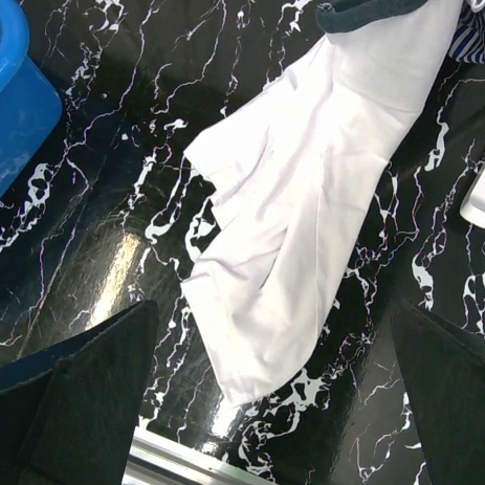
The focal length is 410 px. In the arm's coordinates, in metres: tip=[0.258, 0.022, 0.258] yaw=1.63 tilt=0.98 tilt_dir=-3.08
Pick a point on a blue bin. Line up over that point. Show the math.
Blue bin: at (0, 119)
Going straight down, the gripper lands at: (279, 305)
Offset right in the image: about -0.221 m
Offset up in the image: about 0.150 m
Image right, in the arm's axes = (cos(yaw), sin(yaw)) = (cos(1.63), sin(1.63)) = (-0.059, 0.998)
Image up, in the arm's axes = (-sin(yaw), cos(yaw)) = (-0.998, -0.059)
Move = offset right * image right + offset up * image up = -0.221 * (-0.059, 0.998) + 0.150 * (-0.998, -0.059) = (-0.137, -0.229) m
Goal = tip + move = (0.258, 0.022) + (-0.137, -0.229) = (0.121, -0.207) m
Length of the move = sqrt((-0.137)^2 + (-0.229)^2) = 0.267 m
Lined up before the move (within 0.02 m)? 0.267 >= 0.02, so no
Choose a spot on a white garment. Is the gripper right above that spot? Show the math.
White garment: at (293, 162)
Going straight down, the gripper lands at: (279, 305)
Offset right in the image: about 0.016 m
Offset up in the image: about 0.132 m
Image right, in the arm's axes = (cos(yaw), sin(yaw)) = (cos(1.63), sin(1.63)) = (-0.059, 0.998)
Image up, in the arm's axes = (-sin(yaw), cos(yaw)) = (-0.998, -0.059)
Move = offset right * image right + offset up * image up = 0.016 * (-0.059, 0.998) + 0.132 * (-0.998, -0.059) = (-0.133, 0.008) m
Goal = tip + move = (0.258, 0.022) + (-0.133, 0.008) = (0.125, 0.030) m
Length of the move = sqrt((-0.133)^2 + 0.008^2) = 0.133 m
Lined up (within 0.02 m)? 0.133 >= 0.02, so no
